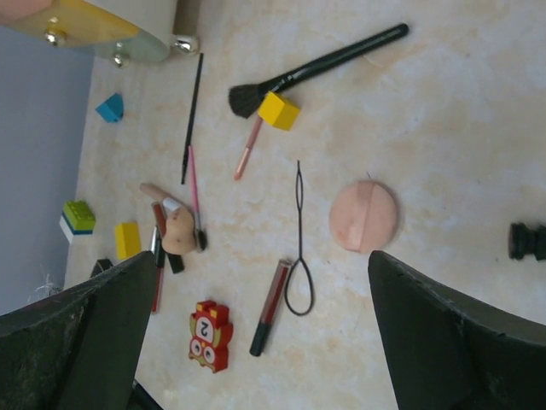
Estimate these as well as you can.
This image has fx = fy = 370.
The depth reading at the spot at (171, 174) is 49 centimetres.
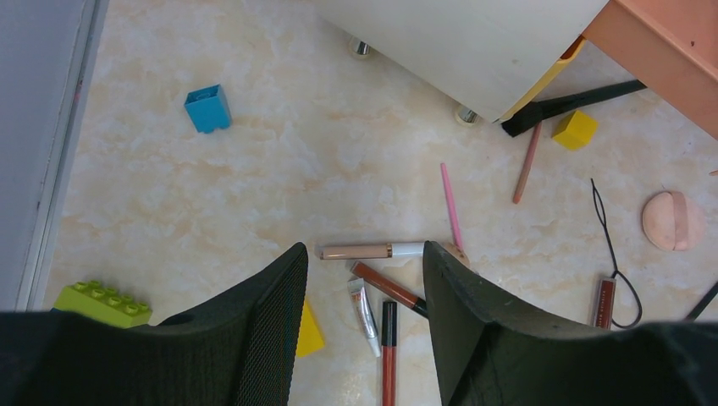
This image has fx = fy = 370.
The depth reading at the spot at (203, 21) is 37 centimetres.
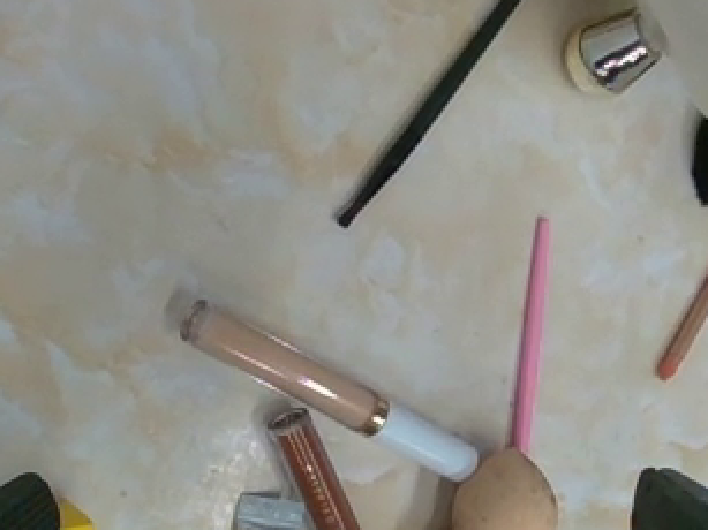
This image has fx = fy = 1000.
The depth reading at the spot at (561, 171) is 34 centimetres.
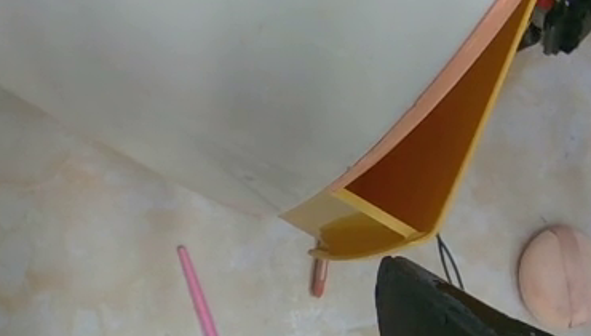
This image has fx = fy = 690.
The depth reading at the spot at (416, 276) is 13 centimetres.
